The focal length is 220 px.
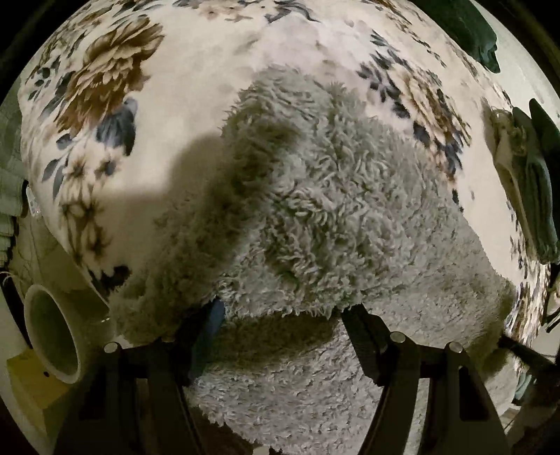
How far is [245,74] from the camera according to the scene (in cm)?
13.6

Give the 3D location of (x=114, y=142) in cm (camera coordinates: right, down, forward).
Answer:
(-14.8, -8.4, 13.1)

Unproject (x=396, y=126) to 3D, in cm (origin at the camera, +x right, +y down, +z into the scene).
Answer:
(10.4, -10.2, 15.7)

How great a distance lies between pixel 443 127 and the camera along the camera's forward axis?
0.578ft

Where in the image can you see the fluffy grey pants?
[333,196]

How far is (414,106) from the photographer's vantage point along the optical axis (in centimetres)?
16.6

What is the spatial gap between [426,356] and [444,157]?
0.674ft

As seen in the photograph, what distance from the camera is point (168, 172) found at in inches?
5.43

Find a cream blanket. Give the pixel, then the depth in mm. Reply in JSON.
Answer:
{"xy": [217, 70], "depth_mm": 133}

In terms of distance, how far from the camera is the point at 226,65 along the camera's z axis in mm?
133

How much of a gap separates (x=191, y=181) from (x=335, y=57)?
0.560 feet

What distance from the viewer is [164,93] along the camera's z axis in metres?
0.13

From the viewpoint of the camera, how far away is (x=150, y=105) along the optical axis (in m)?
0.13

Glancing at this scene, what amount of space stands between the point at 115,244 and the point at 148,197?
48 mm

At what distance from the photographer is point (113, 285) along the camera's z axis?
0.433 feet

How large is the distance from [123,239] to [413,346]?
191 mm

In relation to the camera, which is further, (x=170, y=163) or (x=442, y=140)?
(x=442, y=140)

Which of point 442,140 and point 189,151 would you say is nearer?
point 189,151
